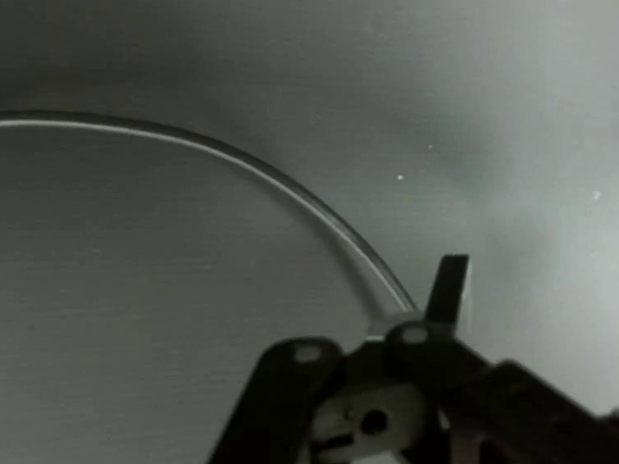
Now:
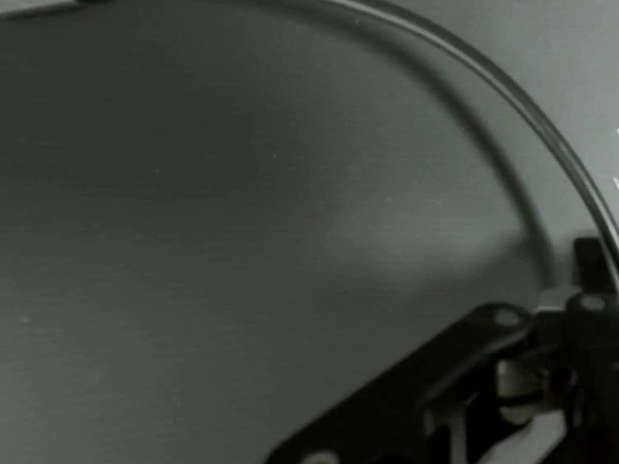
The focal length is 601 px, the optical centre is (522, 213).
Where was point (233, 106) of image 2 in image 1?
[56, 216]
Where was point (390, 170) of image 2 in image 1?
[208, 244]
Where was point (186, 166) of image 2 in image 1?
[28, 271]
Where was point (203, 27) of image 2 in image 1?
[11, 155]
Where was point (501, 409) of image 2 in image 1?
on the gripper
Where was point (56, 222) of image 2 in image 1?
out of view
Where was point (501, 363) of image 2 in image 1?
on the gripper
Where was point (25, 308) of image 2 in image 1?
out of view
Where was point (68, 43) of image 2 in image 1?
out of view
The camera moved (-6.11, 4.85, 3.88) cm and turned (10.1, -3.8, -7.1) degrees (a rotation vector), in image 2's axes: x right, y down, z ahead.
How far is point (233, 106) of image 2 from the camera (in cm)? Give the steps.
Same point in image 1: (56, 216)
Lens distortion: small
With the camera's turn undone = (56, 216) rotated by (-10.1, 3.8, 7.1) degrees = (110, 267)
Parallax in y = 267 - 106 = 161 px
Pixels from centre = 267 - 213 = 54 px
Depth = (focal length × move down - pixels from centre × move ahead) / parallax = (601 × 4.85 - 54 × 3.88) / 161 = (2914.85 - 209.52) / 161 = 2705.33 / 161 = 16.8 cm
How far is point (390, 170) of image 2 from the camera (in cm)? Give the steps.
Same point in image 1: (208, 244)
Lens distortion: small
With the camera's turn undone = (208, 244) rotated by (-10.1, 3.8, 7.1) degrees = (244, 313)
Parallax in x = 244 - 390 = -146 px
Pixels from centre = 244 - 522 = -278 px
Depth = (focal length × move right - pixels from centre × move ahead) / parallax = (601 × (-6.11) - (-278) × 3.88) / (-146) = (-3672.11 - (-1078.64)) / (-146) = -2593.47 / (-146) = 17.8 cm
